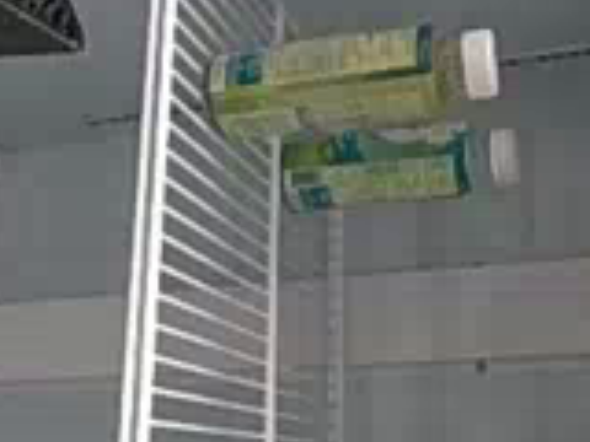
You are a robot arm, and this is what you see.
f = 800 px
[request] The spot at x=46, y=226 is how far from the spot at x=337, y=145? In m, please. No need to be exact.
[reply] About 0.46 metres
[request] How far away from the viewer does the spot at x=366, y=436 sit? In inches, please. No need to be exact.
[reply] About 29 inches
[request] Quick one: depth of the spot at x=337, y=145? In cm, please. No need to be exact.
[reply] About 61 centimetres
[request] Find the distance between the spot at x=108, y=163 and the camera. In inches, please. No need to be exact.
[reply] About 37 inches
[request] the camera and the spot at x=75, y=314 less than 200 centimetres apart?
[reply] Yes
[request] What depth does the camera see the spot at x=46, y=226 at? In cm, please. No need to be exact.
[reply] About 94 centimetres
